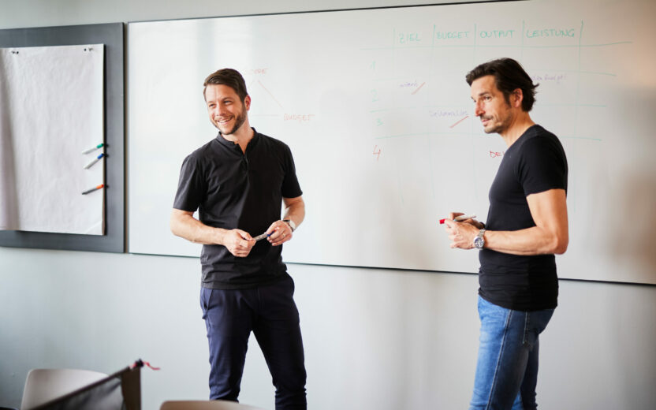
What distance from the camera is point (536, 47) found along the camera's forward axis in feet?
7.15

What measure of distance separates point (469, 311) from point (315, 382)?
2.81ft

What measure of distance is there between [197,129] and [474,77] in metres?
1.48

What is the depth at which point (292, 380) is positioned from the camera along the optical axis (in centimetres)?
202

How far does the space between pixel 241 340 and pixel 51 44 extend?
207 centimetres

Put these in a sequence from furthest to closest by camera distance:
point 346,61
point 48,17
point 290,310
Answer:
point 48,17 → point 346,61 → point 290,310

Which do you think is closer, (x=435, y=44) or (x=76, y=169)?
(x=435, y=44)

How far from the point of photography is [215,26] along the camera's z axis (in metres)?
2.55

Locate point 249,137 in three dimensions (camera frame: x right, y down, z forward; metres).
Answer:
(-0.33, -0.28, 2.07)

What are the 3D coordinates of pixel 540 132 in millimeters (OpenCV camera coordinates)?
(679, -233, 1585)

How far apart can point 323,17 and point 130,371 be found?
1887mm

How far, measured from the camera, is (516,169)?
158 centimetres

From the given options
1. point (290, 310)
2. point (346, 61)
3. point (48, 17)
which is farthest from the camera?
point (48, 17)

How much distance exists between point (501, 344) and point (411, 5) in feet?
5.10

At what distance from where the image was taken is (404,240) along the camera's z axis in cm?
238

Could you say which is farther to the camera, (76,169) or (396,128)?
(76,169)

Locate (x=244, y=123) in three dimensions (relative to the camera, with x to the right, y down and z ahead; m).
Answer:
(-0.34, -0.34, 2.04)

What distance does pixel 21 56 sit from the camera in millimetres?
2834

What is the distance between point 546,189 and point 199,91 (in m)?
1.81

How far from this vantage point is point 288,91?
2.48 m

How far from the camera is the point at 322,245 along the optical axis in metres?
2.48

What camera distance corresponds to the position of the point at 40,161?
2.83 m

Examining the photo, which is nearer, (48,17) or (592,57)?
(592,57)
